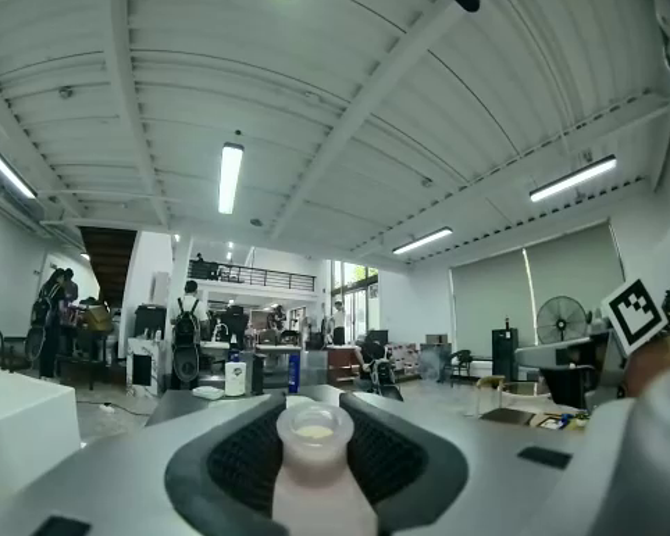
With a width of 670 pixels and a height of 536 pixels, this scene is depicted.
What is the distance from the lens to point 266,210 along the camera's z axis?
133.58 inches

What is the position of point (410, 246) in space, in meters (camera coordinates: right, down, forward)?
(1.391, -0.405, 3.807)

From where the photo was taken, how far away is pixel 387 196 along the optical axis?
3.082m

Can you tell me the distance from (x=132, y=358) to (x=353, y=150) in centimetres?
406.2

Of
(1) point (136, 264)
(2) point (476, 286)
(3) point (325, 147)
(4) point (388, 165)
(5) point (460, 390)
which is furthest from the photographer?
(2) point (476, 286)

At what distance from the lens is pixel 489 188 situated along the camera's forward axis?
2590 millimetres

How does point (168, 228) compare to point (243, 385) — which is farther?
point (168, 228)

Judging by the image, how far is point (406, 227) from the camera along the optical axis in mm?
3856

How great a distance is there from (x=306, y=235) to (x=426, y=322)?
3.805 meters

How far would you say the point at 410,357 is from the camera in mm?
4910

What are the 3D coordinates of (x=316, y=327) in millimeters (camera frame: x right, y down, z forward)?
(-550, 1778, 6113)

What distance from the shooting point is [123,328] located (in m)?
2.509

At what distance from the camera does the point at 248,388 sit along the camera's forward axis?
0.825 meters

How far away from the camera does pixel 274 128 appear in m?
1.908

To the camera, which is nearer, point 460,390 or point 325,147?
point 325,147

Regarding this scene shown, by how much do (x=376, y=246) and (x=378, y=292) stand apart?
2217 millimetres

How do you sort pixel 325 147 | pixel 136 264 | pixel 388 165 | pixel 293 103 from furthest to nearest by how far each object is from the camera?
pixel 136 264 > pixel 388 165 > pixel 325 147 > pixel 293 103

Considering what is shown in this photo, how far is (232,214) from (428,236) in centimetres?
341.3

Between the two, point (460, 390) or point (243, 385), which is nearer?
point (243, 385)

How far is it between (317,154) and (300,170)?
368 mm

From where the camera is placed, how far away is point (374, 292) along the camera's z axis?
629.3cm

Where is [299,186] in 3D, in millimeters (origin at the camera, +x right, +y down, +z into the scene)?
(-452, -1085, 2683)

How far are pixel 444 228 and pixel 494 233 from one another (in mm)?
2067
